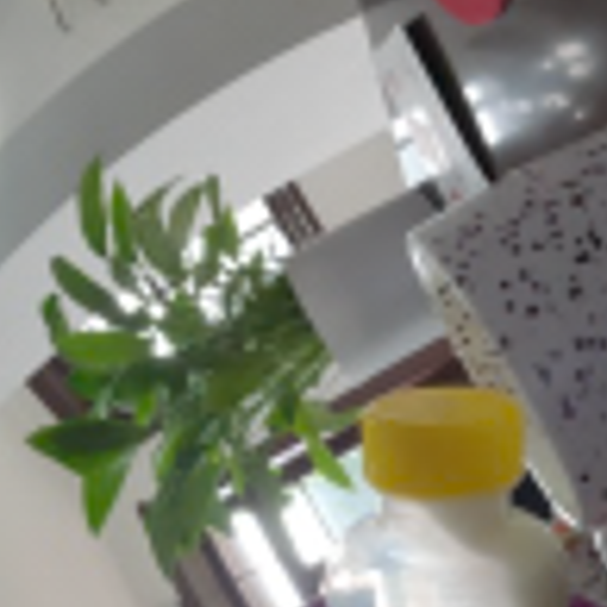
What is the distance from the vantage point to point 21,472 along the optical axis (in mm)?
3050

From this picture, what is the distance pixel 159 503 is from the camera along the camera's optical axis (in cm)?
63.8

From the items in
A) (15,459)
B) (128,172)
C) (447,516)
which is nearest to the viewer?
(447,516)

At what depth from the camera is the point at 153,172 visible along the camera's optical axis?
3.890 ft

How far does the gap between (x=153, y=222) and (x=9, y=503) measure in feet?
9.72

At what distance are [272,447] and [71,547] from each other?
5.048 feet

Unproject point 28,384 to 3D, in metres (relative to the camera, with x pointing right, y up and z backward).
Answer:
(-1.925, -0.467, -3.363)

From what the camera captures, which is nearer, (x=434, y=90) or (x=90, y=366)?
(x=434, y=90)

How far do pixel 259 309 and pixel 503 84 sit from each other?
0.42 m

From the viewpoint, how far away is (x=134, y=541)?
11.480 ft

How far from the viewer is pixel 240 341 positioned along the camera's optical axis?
587 mm

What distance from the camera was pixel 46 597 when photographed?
101.04 inches

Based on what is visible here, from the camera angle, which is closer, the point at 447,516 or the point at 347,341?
the point at 447,516

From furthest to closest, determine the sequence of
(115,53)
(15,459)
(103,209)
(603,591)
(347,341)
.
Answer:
(15,459) → (115,53) → (103,209) → (347,341) → (603,591)

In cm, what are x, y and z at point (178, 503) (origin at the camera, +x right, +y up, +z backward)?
(-15.2, -21.8, -58.5)

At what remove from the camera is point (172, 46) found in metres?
1.18

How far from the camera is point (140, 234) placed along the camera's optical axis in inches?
24.62

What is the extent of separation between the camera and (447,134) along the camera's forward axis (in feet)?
1.07

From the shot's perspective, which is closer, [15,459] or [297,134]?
[297,134]

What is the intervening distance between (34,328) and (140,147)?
630mm

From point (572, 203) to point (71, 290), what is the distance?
0.63 meters

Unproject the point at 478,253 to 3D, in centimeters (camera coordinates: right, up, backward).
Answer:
(3.8, 1.2, -11.6)

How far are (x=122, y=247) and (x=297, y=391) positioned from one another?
0.29m
